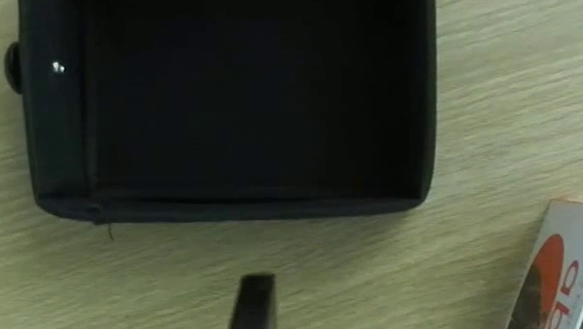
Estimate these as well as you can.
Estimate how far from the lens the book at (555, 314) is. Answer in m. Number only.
0.261
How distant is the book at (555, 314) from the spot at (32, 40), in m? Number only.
0.242
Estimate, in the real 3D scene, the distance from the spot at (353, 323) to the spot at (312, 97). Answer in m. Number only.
0.113
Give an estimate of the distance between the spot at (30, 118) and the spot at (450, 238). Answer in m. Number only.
0.197
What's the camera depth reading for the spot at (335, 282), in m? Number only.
0.347
